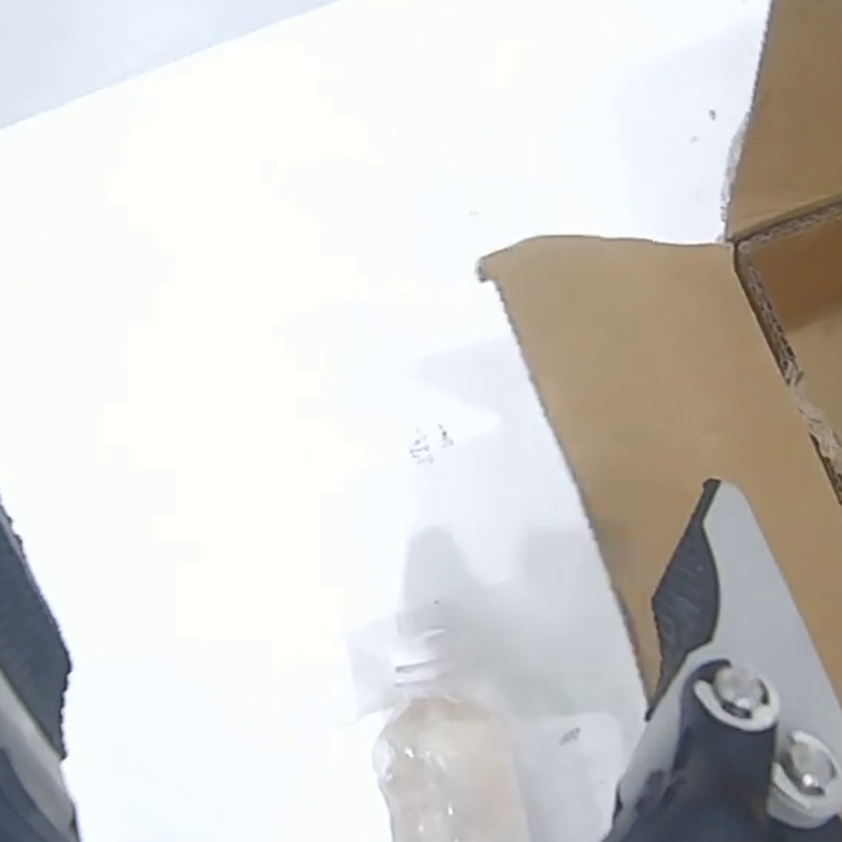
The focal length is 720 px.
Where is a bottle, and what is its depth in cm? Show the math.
Pixel: (444, 753)
Endpoints: (376, 776), (510, 747)
Apparent size = √((510 - 376)² + (776 - 747)²) = 137 px
Real size ≈ 7.1 cm
Depth = focal length × real size / apparent size = 720 × 7.1 / 137 = 37.3 cm
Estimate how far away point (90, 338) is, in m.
0.426
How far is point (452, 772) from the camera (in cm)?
36.5
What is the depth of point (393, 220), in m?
0.410
